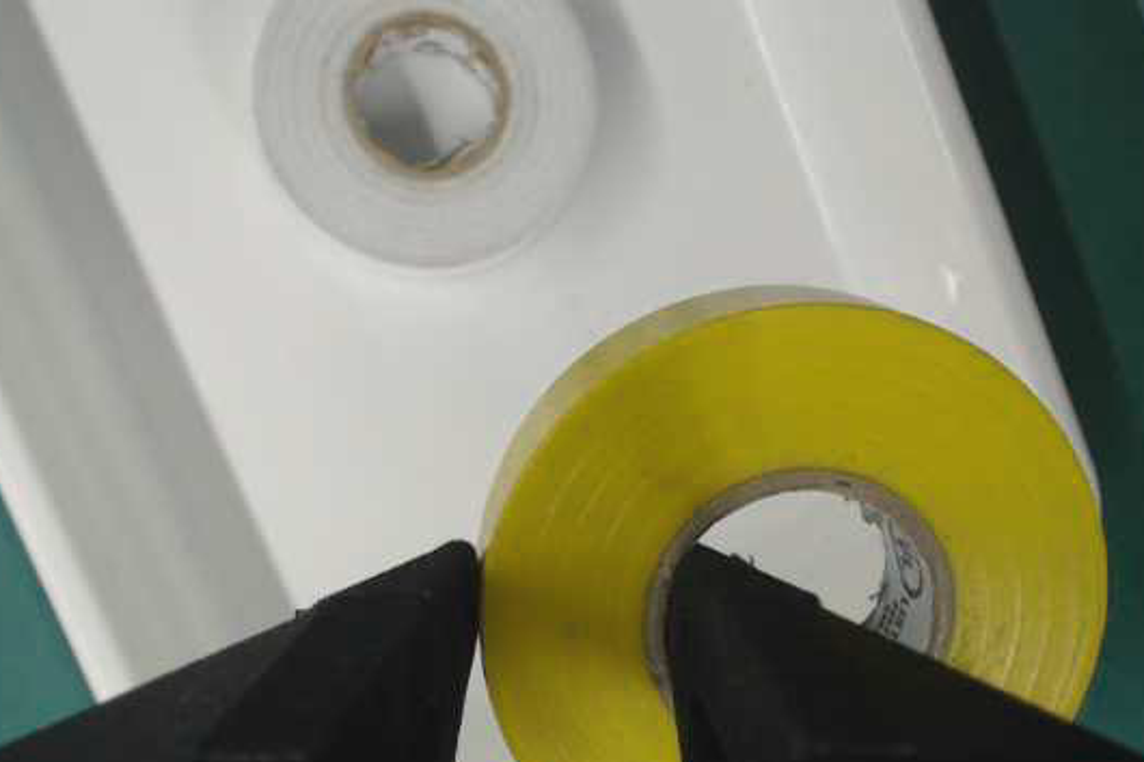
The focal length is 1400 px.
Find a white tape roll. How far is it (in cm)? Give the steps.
Pixel: (428, 128)
Endpoints: (262, 133), (592, 133)
Size in pixels = 592 - 262 = 330 px
Physical size: about 7.3 cm
Distance from the camera = focal length * physical size / size in pixels = 1400 * 7.3 / 330 = 31.0 cm
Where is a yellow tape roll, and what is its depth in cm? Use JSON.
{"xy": [730, 398], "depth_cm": 14.0}
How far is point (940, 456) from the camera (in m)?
0.144
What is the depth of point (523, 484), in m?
0.141
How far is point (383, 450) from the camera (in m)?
0.334
